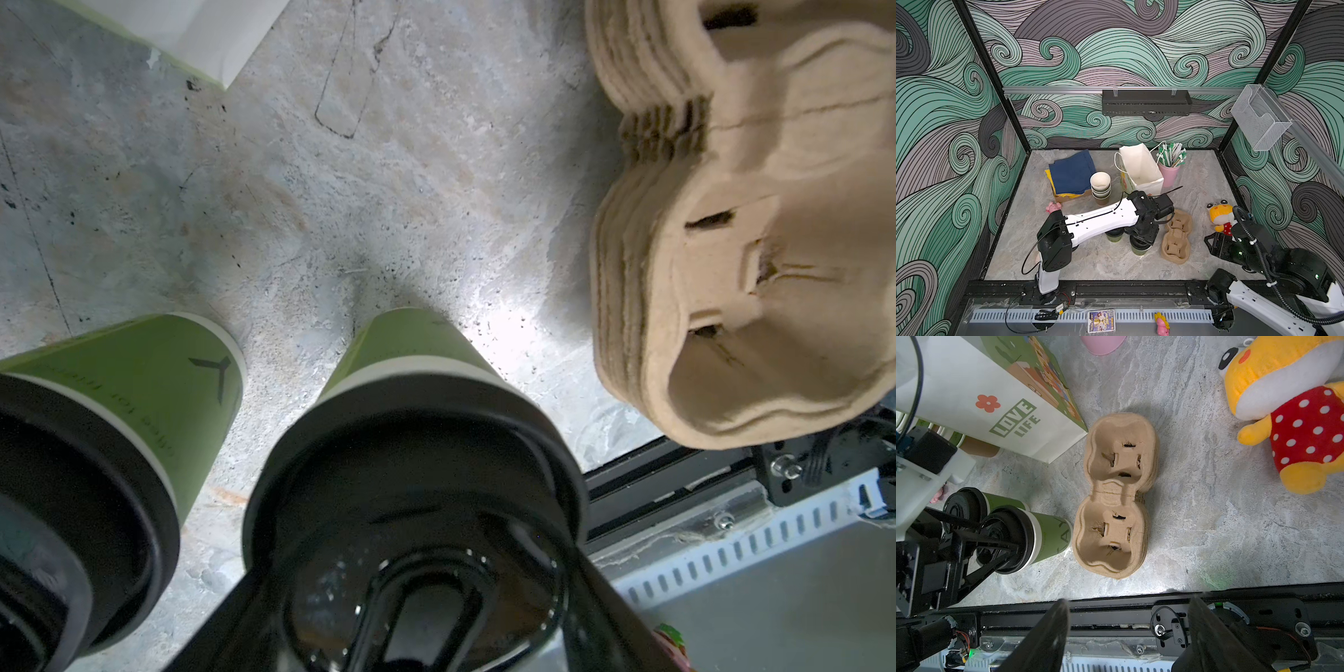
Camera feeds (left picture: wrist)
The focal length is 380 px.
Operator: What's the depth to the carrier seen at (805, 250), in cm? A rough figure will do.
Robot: 16 cm
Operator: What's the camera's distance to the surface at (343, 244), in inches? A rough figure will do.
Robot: 7 in
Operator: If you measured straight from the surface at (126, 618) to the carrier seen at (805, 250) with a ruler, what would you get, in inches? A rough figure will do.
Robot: 10 in
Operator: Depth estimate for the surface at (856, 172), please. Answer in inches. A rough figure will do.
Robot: 6 in
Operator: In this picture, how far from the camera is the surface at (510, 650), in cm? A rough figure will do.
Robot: 8 cm
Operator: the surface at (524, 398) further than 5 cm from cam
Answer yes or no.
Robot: yes
